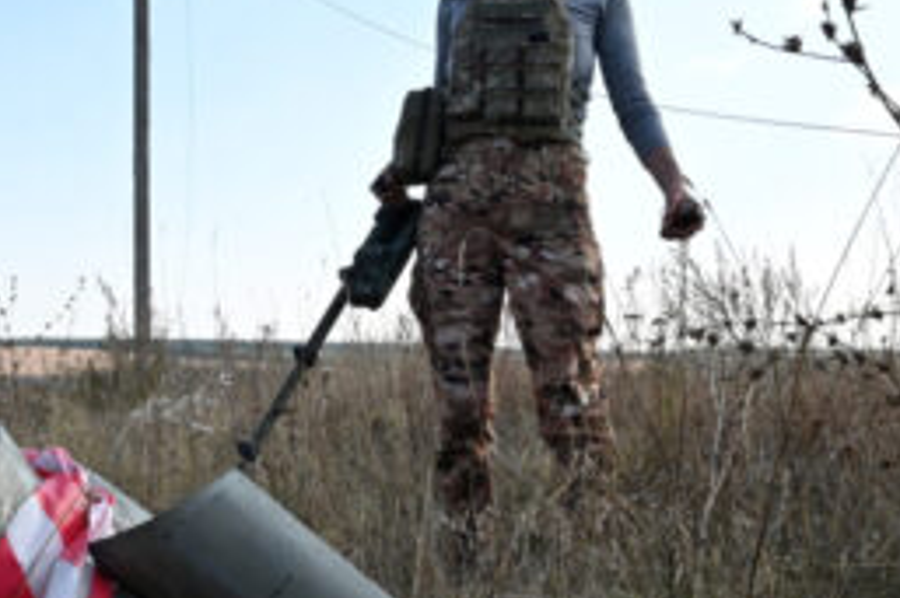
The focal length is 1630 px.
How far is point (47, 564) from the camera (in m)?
1.512
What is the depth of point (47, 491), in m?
1.541
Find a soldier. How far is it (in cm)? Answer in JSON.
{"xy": [530, 159], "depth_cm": 352.8}
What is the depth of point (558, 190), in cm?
353.1
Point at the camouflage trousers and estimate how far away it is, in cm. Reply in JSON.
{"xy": [544, 288], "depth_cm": 351.5}
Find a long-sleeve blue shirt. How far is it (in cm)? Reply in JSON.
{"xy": [586, 43], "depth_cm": 355.5}
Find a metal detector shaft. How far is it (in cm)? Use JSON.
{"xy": [351, 292], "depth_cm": 331.7}
